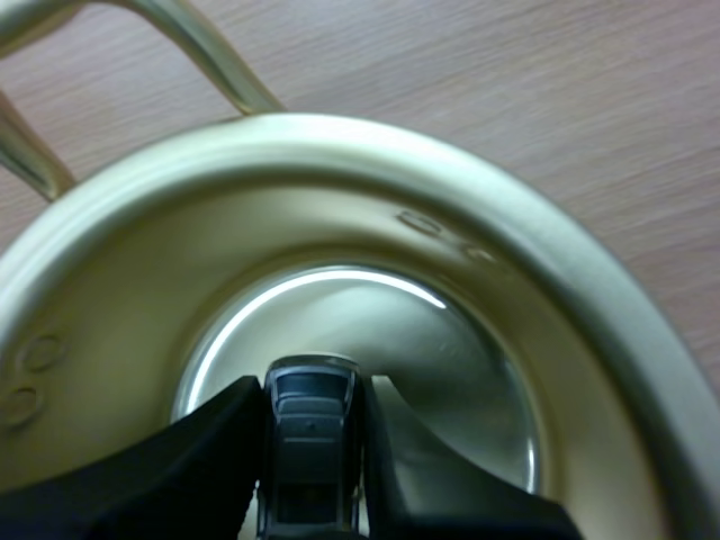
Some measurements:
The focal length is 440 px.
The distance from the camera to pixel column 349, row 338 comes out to 5 inches.
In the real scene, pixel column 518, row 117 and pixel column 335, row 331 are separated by 3 inches, point to point.
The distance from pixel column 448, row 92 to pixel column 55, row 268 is 5 inches.
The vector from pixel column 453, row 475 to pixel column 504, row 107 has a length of 4 inches.
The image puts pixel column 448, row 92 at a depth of 5 inches.
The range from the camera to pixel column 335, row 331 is 5 inches.
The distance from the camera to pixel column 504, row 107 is 5 inches.
